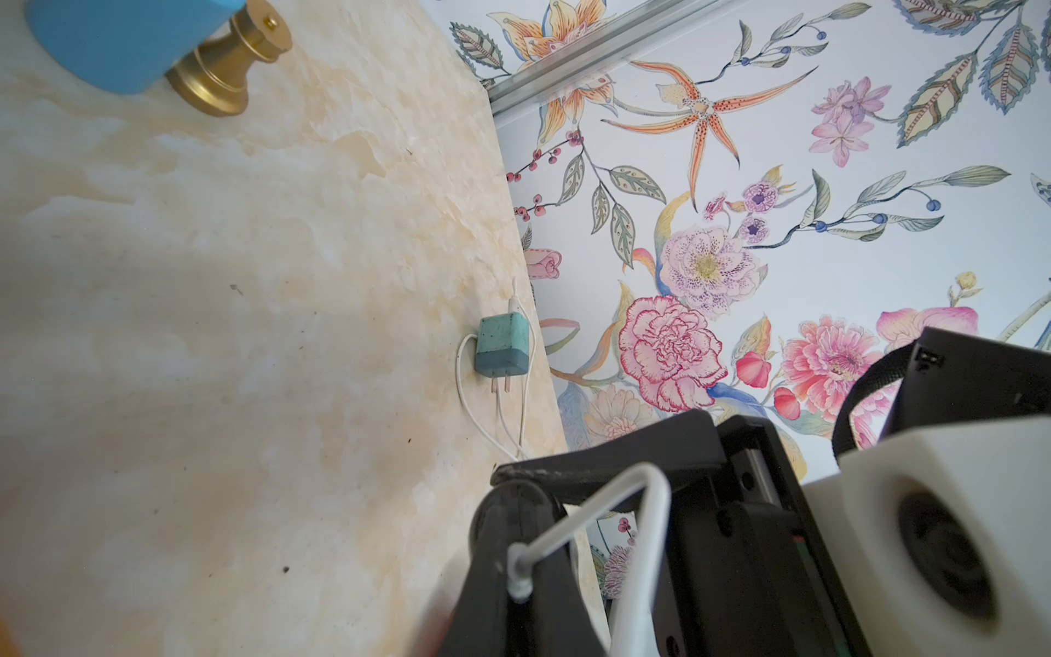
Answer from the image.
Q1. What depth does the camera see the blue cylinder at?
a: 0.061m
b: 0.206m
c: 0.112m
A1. c: 0.112m

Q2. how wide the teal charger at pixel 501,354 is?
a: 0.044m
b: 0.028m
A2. a: 0.044m

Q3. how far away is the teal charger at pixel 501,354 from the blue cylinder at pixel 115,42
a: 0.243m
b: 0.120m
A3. a: 0.243m

